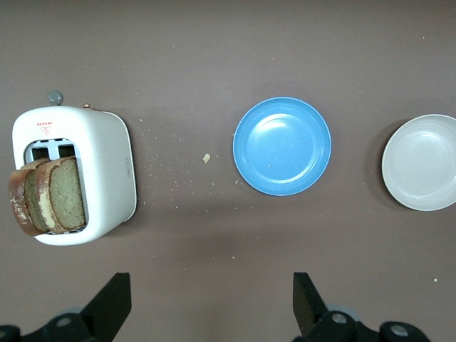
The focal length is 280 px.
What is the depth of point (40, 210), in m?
0.370
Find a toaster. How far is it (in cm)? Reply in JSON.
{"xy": [55, 132], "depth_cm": 41.9}
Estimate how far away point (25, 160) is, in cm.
42.8
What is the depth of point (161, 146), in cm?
58.2
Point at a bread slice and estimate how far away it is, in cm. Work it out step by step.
Pixel: (58, 185)
Endpoints: (53, 160), (65, 231)
Span in the image = √((65 − 53)² + (231 − 160)²) = 72 px
Real span ≈ 10.2 cm
Depth = focal length × real span ÷ span in the image = 280 × 10.2 ÷ 72 = 39.7 cm
